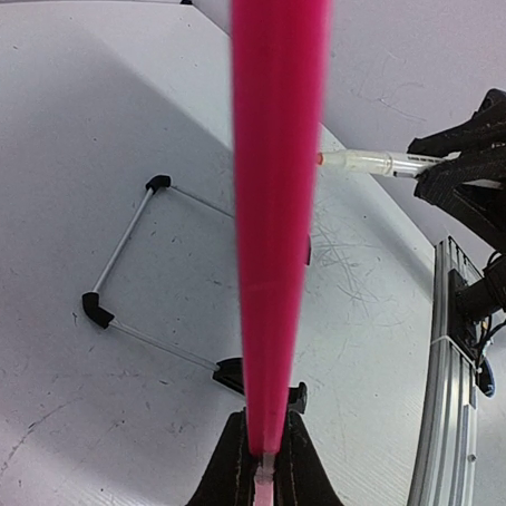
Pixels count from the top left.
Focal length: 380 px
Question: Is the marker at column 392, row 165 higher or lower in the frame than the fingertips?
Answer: higher

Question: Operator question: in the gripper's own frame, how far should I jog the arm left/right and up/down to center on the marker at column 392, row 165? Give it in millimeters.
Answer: 50 right, 48 up

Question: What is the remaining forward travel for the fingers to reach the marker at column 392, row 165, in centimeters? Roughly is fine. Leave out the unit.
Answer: 8

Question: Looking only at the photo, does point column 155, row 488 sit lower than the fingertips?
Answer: yes

